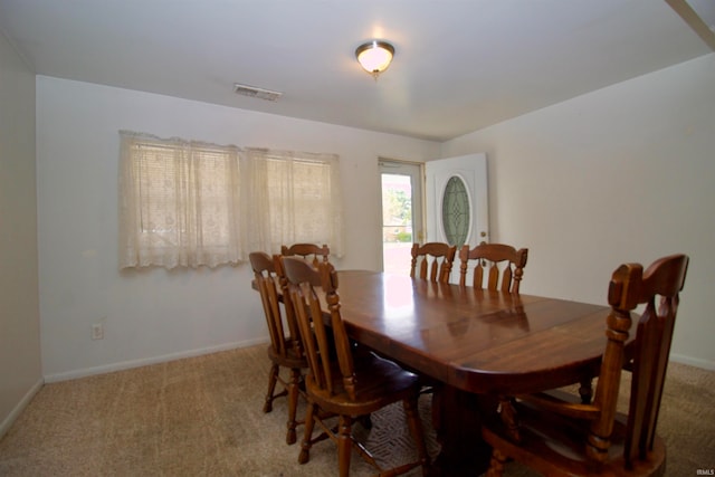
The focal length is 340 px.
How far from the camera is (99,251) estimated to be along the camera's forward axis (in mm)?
2697

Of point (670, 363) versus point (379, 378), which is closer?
point (379, 378)

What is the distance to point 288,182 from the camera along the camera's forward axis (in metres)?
3.44

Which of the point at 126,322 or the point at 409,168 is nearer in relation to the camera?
the point at 126,322

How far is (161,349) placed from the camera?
2.91 m

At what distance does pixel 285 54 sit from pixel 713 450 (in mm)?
3212

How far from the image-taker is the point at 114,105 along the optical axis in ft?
9.03

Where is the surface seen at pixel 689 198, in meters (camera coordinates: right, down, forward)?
(2.51, -0.30, 2.55)

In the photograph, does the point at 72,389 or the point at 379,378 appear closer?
the point at 379,378

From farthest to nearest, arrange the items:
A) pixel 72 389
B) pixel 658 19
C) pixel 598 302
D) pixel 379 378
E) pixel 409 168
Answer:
pixel 409 168
pixel 598 302
pixel 72 389
pixel 658 19
pixel 379 378

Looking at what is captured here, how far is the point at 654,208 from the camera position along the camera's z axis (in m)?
2.72

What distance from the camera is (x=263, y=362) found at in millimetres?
2844

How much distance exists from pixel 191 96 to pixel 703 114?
4.04 m

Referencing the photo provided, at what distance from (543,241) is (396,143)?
2.05 metres

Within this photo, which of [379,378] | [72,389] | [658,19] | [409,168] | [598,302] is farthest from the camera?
[409,168]

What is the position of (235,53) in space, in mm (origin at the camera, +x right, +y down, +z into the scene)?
(-833, -1263, 2295)

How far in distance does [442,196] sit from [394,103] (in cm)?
152

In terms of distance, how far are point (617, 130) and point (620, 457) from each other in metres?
2.95

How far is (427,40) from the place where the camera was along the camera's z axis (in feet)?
7.15

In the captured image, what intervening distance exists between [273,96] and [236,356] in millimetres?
2333

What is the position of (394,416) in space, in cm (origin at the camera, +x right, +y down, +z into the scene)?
(22, 104, 198)

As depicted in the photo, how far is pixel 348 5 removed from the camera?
1837 millimetres

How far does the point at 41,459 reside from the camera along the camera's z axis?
1.64 m
